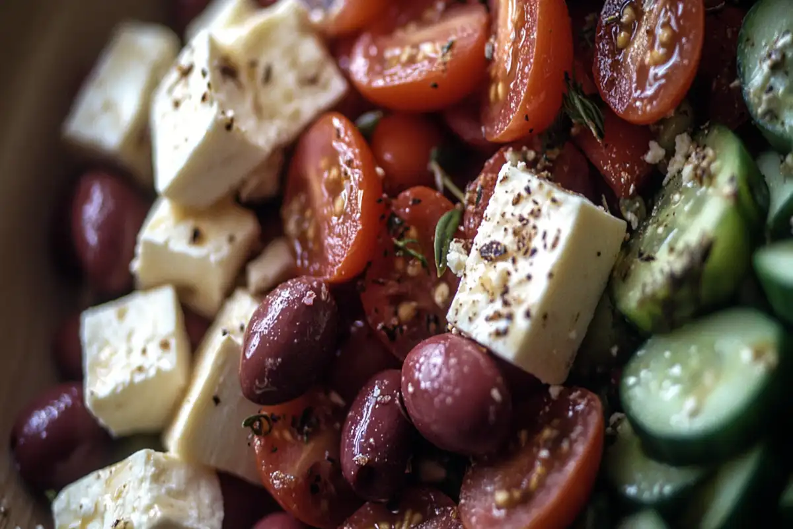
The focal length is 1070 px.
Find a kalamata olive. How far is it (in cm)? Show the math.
Position in the image: (377, 440)
Endpoints: (371, 500), (384, 371)
Apparent size = sqrt((384 - 371)**2 + (500 - 371)**2) = 130 px
True size ~ 1.8 cm
Depth = focal length * true size / apparent size = 1070 * 1.8 / 130 = 14.8 cm
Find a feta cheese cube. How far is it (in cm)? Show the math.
Position in the image: (535, 274)
Endpoints: (518, 366), (552, 185)
Apparent size = sqrt((552 - 518)**2 + (366 - 185)**2) = 184 px
True size ~ 2.6 cm
Depth = focal length * true size / apparent size = 1070 * 2.6 / 184 = 15.1 cm
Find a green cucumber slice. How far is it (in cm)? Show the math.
Position in the image: (692, 239)
Endpoints: (638, 326), (748, 152)
Apparent size = sqrt((748 - 638)**2 + (326 - 152)**2) = 206 px
True size ~ 2.8 cm
Depth = focal length * true size / apparent size = 1070 * 2.8 / 206 = 14.5 cm
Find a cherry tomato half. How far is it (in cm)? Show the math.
Position in the image: (408, 274)
Endpoints: (400, 358), (417, 187)
Apparent size = sqrt((417 - 400)**2 + (358 - 187)**2) = 172 px
True size ~ 2.7 cm
Depth = focal length * true size / apparent size = 1070 * 2.7 / 172 = 16.8 cm
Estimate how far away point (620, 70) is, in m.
0.154
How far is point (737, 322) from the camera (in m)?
0.139
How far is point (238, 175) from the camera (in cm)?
17.9
